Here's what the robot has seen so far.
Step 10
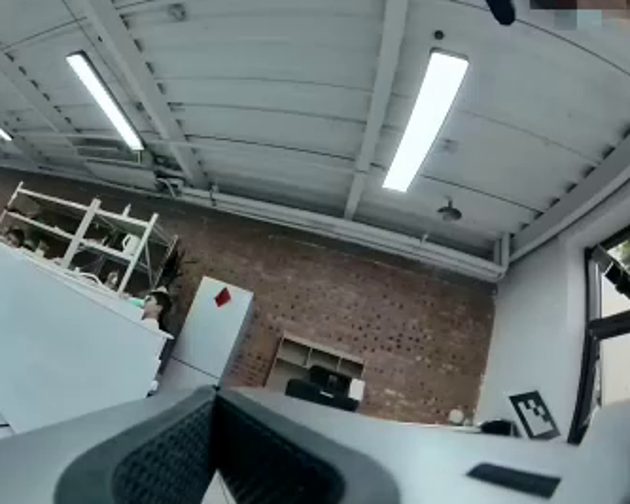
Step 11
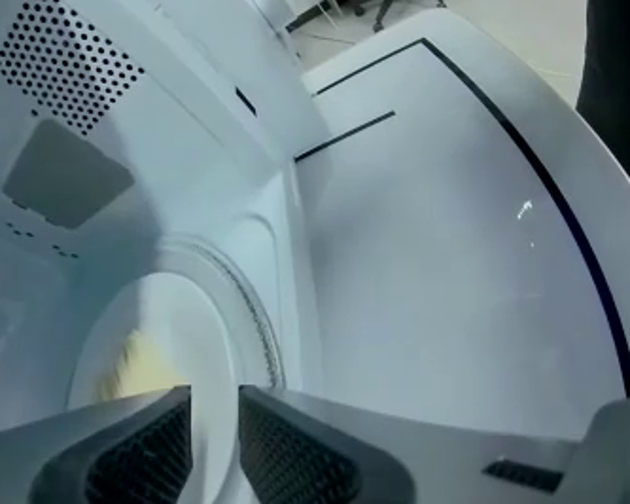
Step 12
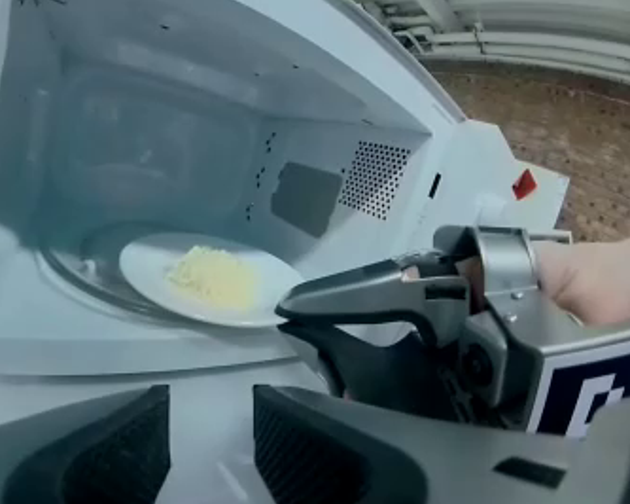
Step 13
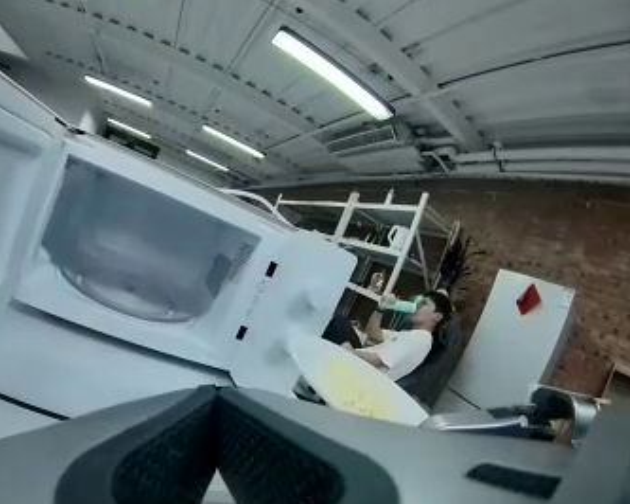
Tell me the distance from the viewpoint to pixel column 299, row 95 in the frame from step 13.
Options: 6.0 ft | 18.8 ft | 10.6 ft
10.6 ft

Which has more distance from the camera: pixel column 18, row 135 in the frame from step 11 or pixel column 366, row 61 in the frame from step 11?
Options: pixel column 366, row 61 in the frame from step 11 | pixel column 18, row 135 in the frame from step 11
pixel column 366, row 61 in the frame from step 11

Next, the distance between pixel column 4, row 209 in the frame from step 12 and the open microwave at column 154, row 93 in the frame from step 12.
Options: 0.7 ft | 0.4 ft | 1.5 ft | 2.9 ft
0.7 ft

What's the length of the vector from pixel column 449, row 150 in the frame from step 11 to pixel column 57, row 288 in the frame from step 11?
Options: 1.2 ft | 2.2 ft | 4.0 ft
1.2 ft

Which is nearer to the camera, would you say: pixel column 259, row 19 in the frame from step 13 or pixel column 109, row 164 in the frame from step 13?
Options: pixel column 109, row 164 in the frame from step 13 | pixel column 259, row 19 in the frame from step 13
pixel column 109, row 164 in the frame from step 13

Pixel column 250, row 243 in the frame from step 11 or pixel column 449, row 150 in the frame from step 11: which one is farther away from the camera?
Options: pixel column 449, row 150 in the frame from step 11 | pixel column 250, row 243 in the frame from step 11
pixel column 449, row 150 in the frame from step 11

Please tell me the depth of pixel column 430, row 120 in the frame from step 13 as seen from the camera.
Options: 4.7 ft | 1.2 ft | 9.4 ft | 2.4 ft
9.4 ft

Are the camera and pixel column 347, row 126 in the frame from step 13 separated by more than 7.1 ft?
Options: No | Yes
Yes

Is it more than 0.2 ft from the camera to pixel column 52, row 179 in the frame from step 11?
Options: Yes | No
Yes

